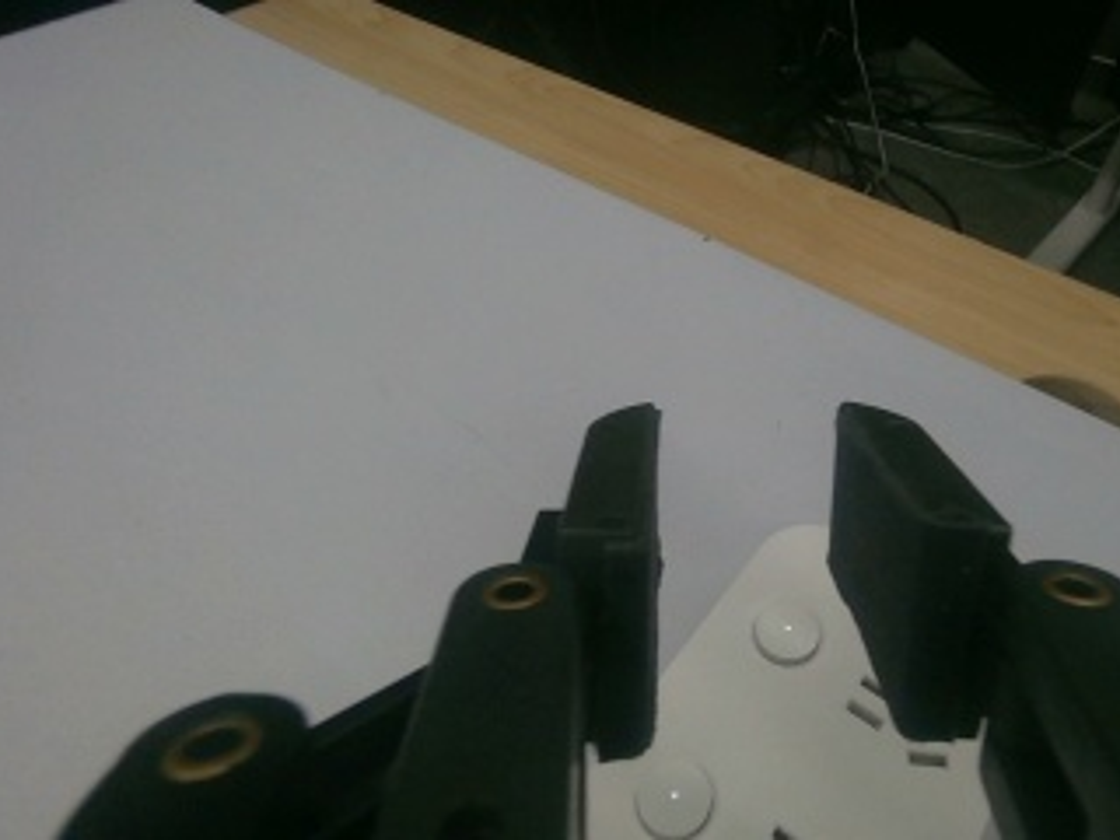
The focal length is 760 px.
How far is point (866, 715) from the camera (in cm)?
15.5
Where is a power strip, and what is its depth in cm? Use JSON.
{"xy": [782, 761], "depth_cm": 14.9}
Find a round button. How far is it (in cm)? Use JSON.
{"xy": [673, 796], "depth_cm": 14.3}
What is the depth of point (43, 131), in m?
0.352
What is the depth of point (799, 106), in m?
1.706
